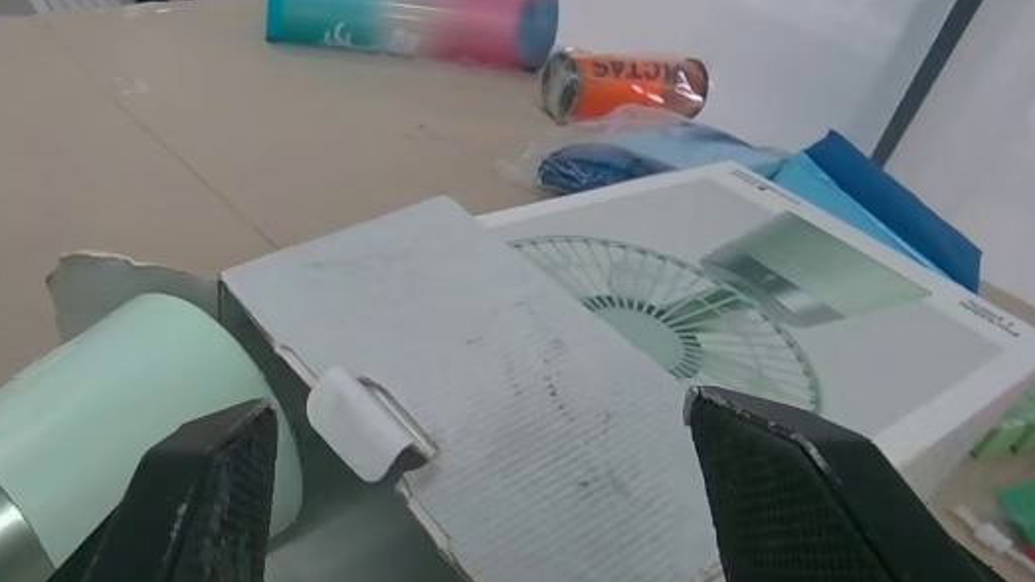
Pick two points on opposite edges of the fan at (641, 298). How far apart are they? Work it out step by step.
Physical size: about 10.2 cm
Edge pixels: (530, 240), (821, 393)
Size in pixels = sqrt((821 - 530)^2 + (393 - 240)^2) = 329 px
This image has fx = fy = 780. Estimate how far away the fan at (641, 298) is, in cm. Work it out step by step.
Distance from the camera = focal length * physical size / size in pixels = 780 * 10.2 / 329 = 24.2 cm
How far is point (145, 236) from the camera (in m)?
0.372
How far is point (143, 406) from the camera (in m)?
0.190
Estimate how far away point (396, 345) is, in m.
0.202
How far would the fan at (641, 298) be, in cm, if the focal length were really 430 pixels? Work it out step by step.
Distance from the camera = focal length * physical size / size in pixels = 430 * 10.2 / 329 = 13.3 cm
